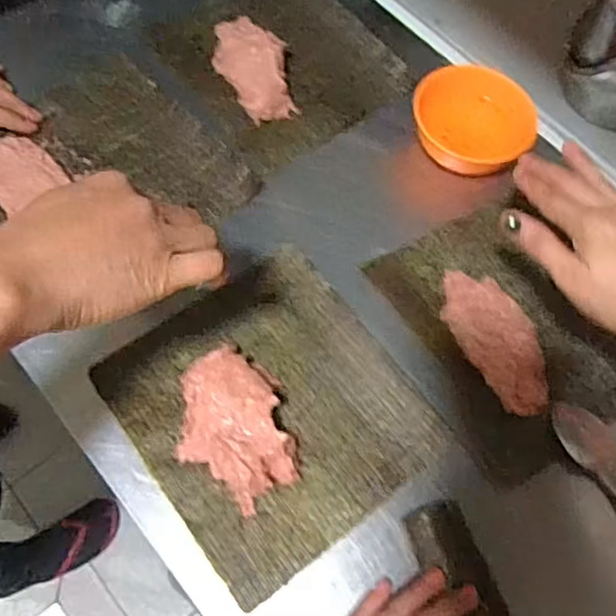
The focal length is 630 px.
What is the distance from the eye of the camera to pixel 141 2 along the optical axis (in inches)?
24.47

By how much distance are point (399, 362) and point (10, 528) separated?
93.6 cm

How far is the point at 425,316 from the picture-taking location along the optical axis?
49.8 cm

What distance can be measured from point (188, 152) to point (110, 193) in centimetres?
23.6

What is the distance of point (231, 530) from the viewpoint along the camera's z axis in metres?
0.43

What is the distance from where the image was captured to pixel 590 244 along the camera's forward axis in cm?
39.2

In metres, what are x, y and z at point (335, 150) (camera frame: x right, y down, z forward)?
(0.025, -0.141, 0.566)

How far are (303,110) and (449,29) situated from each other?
0.20m

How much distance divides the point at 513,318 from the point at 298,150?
0.774 ft

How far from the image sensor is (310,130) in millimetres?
572

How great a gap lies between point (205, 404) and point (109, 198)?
16.9 centimetres

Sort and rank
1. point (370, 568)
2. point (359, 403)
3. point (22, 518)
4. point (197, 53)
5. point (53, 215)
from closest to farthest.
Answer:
point (53, 215) → point (370, 568) → point (359, 403) → point (197, 53) → point (22, 518)

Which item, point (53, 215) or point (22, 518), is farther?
point (22, 518)

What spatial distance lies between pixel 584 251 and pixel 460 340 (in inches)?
4.83

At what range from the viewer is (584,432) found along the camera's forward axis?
0.47 meters

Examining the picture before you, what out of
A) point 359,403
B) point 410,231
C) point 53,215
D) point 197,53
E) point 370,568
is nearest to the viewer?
point 53,215

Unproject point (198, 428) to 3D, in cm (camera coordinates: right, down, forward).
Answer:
(-7.5, 8.3, 44.0)

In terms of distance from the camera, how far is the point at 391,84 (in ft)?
1.94

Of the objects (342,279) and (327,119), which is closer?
(342,279)

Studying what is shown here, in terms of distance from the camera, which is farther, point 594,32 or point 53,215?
point 594,32

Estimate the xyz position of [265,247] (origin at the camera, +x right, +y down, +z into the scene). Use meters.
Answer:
(-0.034, -0.049, 0.515)

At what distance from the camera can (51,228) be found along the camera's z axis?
301mm

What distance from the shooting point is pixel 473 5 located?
0.67 meters
